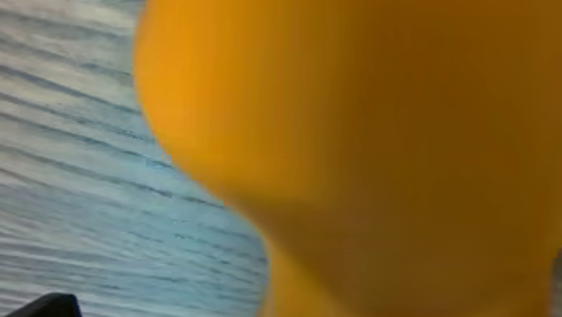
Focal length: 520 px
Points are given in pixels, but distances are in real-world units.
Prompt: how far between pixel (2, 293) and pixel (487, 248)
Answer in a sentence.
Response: It's about 15.4 cm.

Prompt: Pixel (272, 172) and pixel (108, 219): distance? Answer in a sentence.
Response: It comes to 9.6 cm.

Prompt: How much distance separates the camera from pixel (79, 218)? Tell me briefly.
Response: About 14.5 cm from the camera.

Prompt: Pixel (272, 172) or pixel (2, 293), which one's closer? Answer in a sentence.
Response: It's pixel (272, 172).

